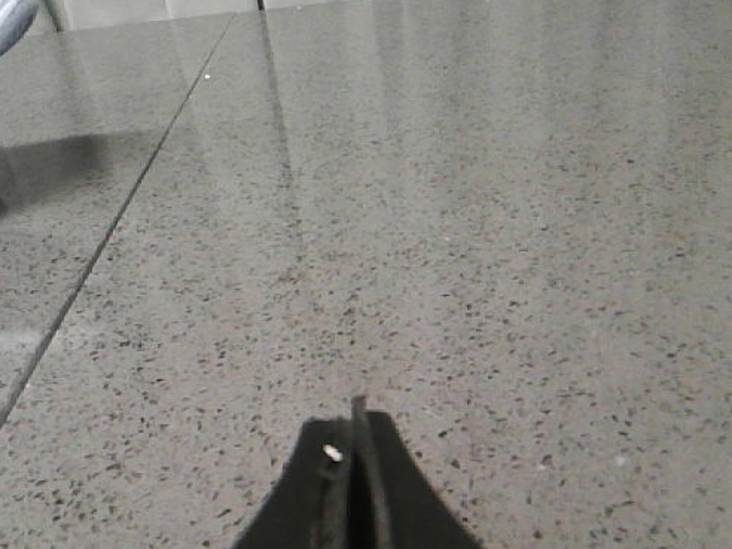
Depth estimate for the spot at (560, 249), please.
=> About 28.0 centimetres.
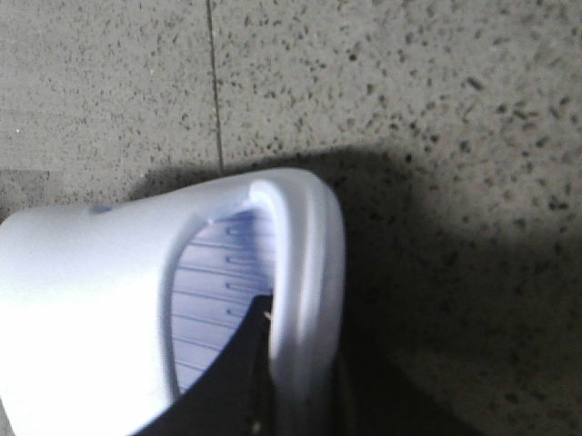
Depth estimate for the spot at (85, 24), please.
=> About 22.0 centimetres.
